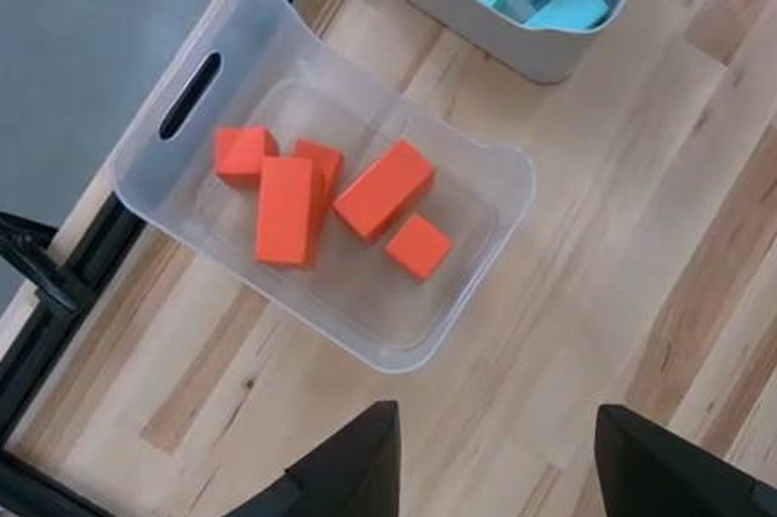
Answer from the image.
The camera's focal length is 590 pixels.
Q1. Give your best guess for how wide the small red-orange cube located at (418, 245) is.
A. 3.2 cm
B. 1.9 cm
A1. A

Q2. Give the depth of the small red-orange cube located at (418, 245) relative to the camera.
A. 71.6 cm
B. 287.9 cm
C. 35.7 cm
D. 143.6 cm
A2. C

